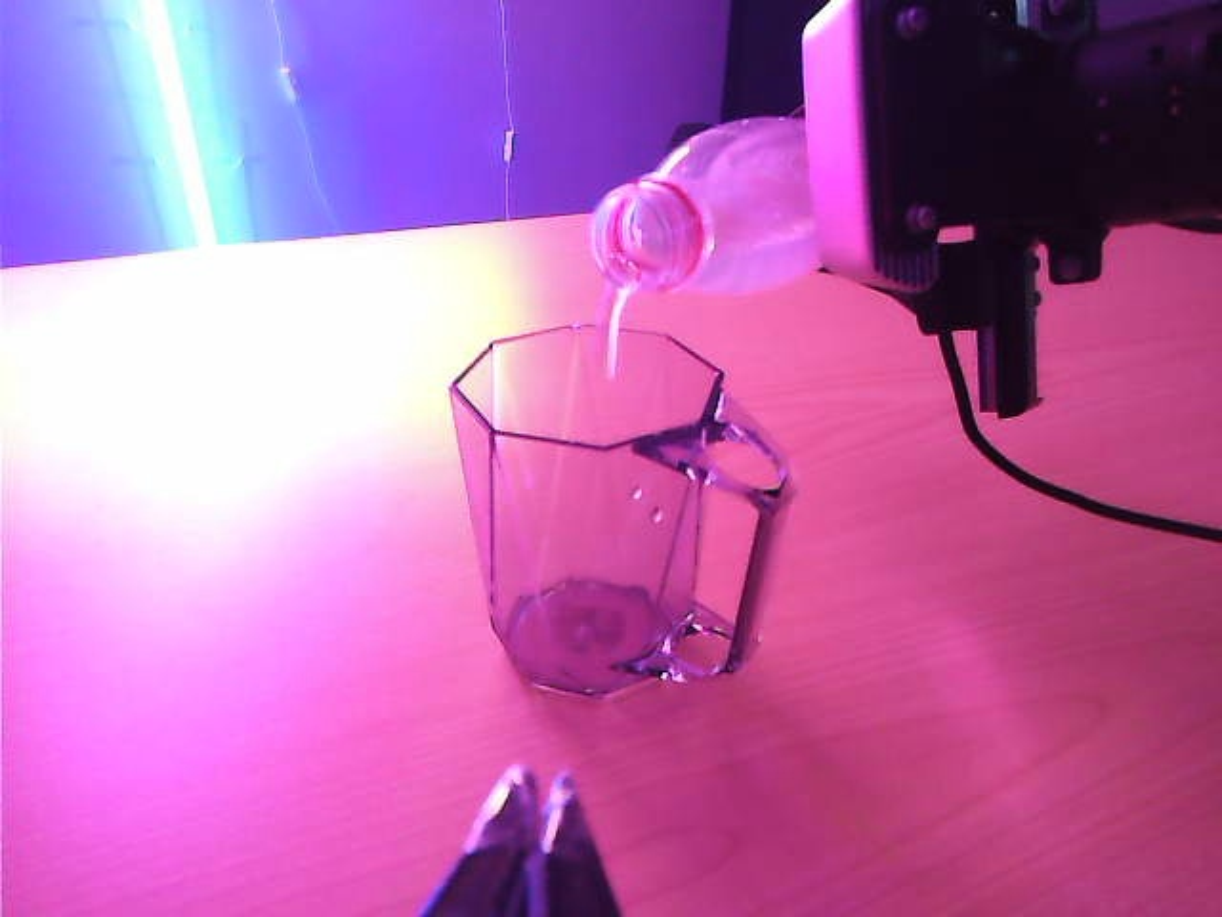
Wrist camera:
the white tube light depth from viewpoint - 150.5 centimetres
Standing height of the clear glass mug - 10.2 centimetres
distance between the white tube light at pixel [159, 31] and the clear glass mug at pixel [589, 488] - 167.7 centimetres
